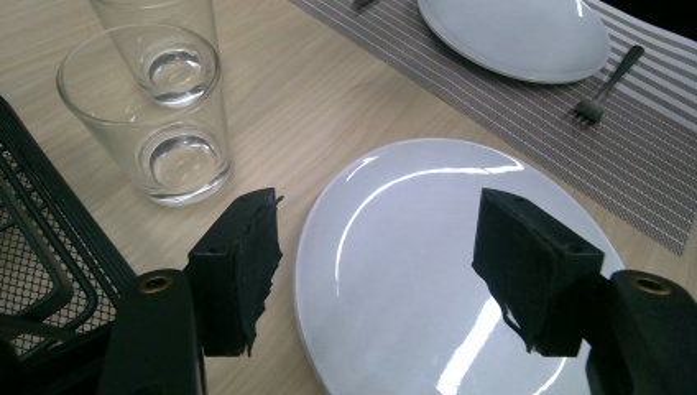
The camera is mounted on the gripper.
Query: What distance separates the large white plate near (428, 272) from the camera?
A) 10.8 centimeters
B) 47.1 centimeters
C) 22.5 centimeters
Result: C)
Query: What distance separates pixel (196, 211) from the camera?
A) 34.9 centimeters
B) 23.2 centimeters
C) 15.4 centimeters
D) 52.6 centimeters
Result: B)
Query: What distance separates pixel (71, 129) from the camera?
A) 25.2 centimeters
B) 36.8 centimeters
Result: A)
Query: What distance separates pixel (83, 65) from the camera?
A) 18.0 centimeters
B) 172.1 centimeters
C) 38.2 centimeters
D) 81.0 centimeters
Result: A)
